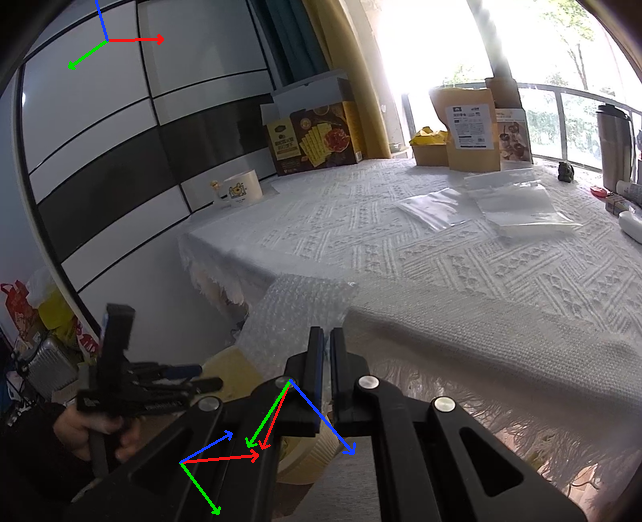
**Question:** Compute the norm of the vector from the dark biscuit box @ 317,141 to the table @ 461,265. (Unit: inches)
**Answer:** ~28.1 inches

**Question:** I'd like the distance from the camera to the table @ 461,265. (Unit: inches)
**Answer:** ~7.3 inches

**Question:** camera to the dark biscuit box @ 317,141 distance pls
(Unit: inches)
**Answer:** ~29.3 inches

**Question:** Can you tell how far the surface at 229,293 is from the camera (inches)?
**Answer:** ~17.6 inches

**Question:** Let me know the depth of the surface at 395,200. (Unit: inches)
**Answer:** ~14.5 inches

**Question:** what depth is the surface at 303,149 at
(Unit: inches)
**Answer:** ~30.8 inches

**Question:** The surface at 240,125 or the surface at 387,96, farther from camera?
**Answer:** The surface at 387,96

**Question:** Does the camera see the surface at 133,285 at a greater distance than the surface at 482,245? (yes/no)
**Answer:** Yes

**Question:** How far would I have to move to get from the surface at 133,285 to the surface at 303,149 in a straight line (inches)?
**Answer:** ~31.0 inches

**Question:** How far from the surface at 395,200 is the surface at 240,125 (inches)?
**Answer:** ~31.8 inches

